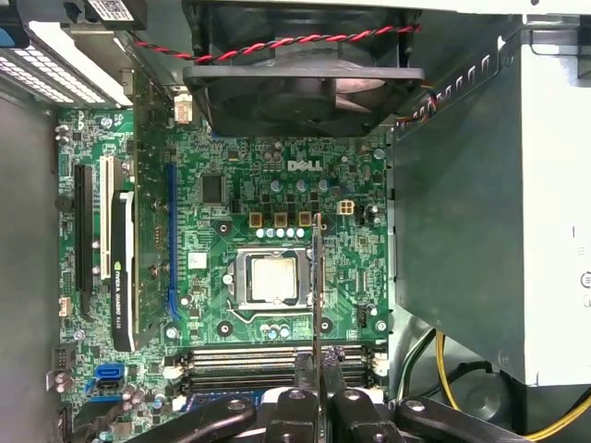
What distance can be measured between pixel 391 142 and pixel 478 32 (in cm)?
13.1

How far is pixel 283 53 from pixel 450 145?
0.369 feet

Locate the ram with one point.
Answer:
[317, 277]

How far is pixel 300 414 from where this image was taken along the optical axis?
0.098 meters

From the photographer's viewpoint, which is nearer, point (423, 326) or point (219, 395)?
point (219, 395)

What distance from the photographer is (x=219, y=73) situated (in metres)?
0.131

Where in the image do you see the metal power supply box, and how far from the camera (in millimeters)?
(480, 203), 172 millimeters

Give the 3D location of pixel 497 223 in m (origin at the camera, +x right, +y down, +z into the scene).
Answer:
(0.089, -0.001, 0.159)

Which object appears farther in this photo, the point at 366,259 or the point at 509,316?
the point at 366,259

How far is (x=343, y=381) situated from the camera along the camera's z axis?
0.126 m

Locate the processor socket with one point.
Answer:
[271, 277]

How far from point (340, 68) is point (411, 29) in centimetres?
3.1

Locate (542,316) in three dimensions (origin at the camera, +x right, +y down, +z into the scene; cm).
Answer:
(9.7, 3.5, 14.2)

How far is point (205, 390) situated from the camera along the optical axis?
0.265m

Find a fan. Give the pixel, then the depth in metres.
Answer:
[305,65], 0.134 metres

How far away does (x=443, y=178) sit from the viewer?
20.8cm

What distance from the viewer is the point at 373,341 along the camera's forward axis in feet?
0.920

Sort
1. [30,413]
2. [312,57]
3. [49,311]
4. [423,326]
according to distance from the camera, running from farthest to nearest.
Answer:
1. [423,326]
2. [49,311]
3. [30,413]
4. [312,57]

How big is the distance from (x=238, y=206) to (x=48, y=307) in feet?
0.500

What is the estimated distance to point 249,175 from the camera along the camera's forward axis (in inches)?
10.83

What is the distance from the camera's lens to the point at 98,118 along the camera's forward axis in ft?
0.879
